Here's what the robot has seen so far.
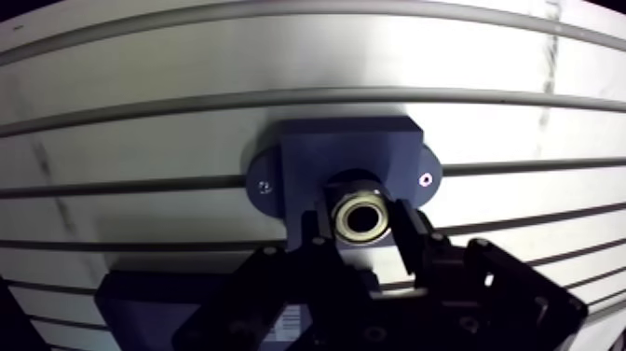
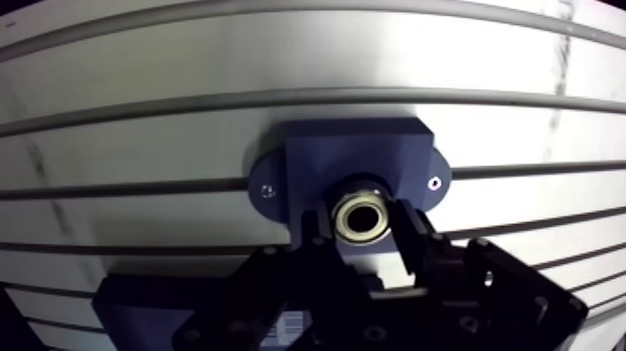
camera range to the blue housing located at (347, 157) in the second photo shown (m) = 0.175
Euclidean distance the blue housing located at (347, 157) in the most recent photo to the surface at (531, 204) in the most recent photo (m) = 0.159
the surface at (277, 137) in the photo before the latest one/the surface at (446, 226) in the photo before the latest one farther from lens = surface at (446, 226) in the photo before the latest one
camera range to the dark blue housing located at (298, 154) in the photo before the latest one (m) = 0.182
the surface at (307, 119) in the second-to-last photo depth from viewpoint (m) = 0.195
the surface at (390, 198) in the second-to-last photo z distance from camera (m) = 0.180
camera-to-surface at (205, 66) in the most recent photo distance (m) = 0.172
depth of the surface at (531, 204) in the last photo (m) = 0.224
